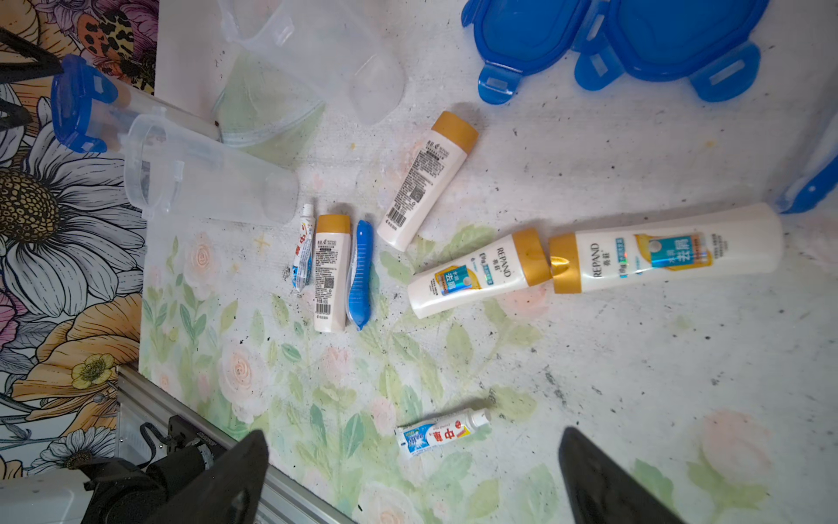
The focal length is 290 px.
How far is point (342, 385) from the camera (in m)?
0.340
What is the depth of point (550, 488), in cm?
24.6
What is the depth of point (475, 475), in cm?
27.4
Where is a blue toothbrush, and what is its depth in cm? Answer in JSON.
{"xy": [359, 291], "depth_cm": 30.9}
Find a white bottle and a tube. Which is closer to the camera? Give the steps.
White bottle: at (449, 143), depth ≈ 25.2 cm
Tube: at (729, 243), depth ≈ 17.4 cm
Compare the depths: 17.4 < 25.2
Closer: tube
